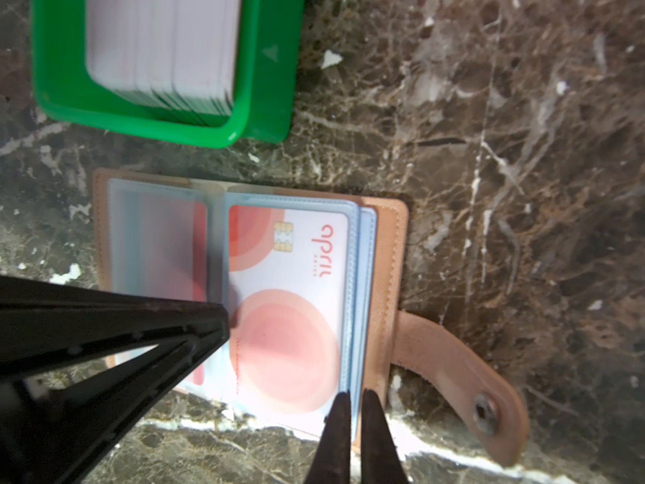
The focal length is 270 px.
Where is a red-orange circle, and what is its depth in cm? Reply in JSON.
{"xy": [285, 351], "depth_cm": 11.8}
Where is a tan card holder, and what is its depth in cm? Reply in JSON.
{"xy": [408, 341], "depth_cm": 10.9}
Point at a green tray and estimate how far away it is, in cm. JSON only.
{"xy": [72, 99], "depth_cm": 10.1}
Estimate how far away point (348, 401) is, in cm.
8.8
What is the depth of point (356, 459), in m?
0.124
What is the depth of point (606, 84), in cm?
8.7
